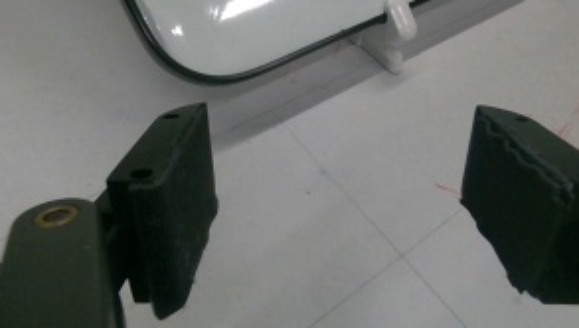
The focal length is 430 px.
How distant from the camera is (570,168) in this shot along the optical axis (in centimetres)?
7.6

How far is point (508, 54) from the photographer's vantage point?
0.245 m

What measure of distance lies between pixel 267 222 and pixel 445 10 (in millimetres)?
185

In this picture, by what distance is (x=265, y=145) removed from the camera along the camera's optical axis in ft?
0.636

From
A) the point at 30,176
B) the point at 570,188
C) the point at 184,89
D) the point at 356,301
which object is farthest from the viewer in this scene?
the point at 184,89

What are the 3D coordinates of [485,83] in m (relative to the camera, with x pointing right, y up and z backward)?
(0.107, 0.044, -0.228)

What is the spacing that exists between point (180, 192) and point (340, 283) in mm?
91

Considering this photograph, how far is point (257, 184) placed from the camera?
18.2 centimetres

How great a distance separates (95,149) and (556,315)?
198 millimetres

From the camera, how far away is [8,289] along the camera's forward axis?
0.060m

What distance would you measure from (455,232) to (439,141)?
48 millimetres

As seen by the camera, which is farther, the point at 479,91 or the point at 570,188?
the point at 479,91

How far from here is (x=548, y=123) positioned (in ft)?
0.704

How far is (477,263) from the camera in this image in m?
0.166

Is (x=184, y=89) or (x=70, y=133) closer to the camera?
(x=70, y=133)

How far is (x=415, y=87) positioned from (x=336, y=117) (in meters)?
0.049

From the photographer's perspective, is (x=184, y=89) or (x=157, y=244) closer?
(x=157, y=244)

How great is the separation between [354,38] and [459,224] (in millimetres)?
117

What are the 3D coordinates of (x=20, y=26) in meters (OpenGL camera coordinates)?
(-0.139, 0.071, -0.230)

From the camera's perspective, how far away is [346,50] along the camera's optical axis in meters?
0.236

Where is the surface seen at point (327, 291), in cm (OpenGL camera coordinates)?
(1.4, -4.7, -15.6)

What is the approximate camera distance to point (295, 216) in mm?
174

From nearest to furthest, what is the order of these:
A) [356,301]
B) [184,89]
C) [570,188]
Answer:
[570,188] < [356,301] < [184,89]
